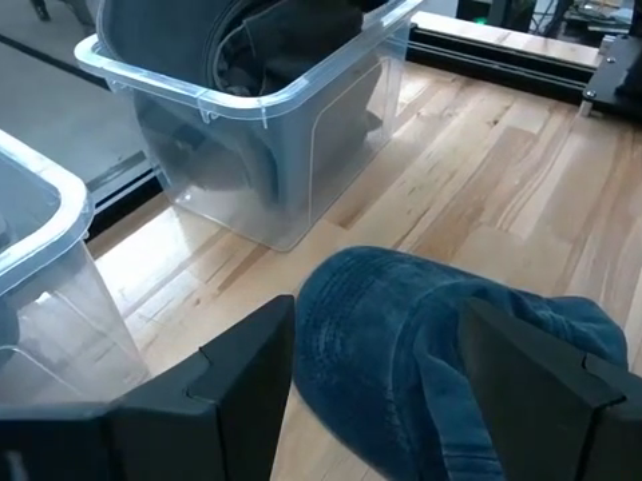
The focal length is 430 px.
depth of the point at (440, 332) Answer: 25.3 centimetres.
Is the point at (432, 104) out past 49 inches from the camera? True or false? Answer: False.
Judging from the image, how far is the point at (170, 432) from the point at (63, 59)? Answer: 337.3 centimetres.
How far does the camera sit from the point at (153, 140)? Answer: 35.4 centimetres.
